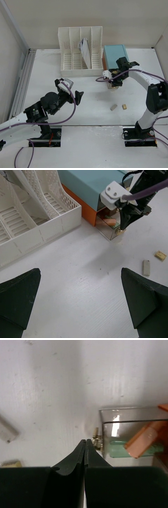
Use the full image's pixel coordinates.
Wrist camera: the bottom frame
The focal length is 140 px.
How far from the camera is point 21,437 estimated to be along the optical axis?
22.5 cm

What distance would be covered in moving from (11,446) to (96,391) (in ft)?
0.536

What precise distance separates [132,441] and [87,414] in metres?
0.076

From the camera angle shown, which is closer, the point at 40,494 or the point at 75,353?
the point at 40,494

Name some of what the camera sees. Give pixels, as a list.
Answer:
- clear drawer (136, 434)

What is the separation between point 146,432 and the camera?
0.190m

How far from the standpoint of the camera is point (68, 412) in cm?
20.8

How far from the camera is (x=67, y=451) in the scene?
23.1cm

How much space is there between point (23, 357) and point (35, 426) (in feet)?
0.316

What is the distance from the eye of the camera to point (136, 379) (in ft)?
0.617

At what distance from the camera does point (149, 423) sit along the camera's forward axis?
193 millimetres

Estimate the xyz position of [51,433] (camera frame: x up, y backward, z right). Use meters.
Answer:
(-0.016, -0.221, -0.051)

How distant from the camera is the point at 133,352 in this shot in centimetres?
17.7

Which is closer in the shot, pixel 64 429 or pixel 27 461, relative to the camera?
pixel 64 429

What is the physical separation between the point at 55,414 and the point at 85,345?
0.337 ft

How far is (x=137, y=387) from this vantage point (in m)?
0.192

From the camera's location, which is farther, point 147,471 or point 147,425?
point 147,425

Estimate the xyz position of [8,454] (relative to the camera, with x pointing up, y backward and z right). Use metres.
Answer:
(-0.051, -0.236, -0.126)
